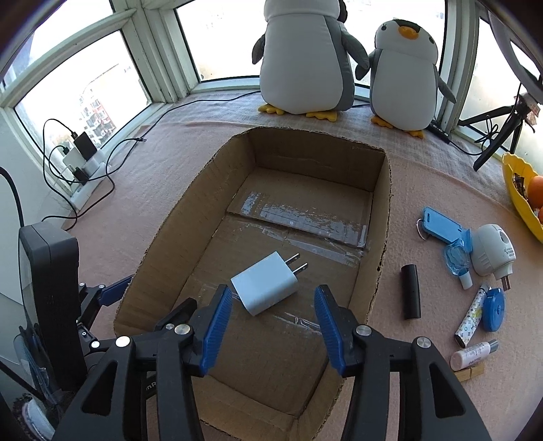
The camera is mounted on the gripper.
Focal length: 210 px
Which one is closer up, the blue tag @ column 441, row 226 or the open cardboard box @ column 382, row 237?
Going with the open cardboard box.

For this image, is the black cylinder @ column 411, row 295 less than 10 in away from the camera? Return a boolean.
True

Which is farther away in this picture, the point at column 344, row 375 or the point at column 403, row 259?
It's the point at column 403, row 259.

How far is the open cardboard box @ column 382, row 237 to the point at column 212, row 241?
roughly 6.5 in

Quick check: how far is the black cylinder @ column 411, row 295 from the blue tag @ column 441, row 226?
4.0 in or so.

which one is more distant the point at column 392, row 306 or the point at column 99, row 181
That's the point at column 99, row 181.

What depth does the camera see the white plug charger @ column 266, row 287 at?
Estimated at 6.3 in.

Tell me the distance from the camera to the point at column 207, row 68.
Roughly 17.3 in from the viewpoint.

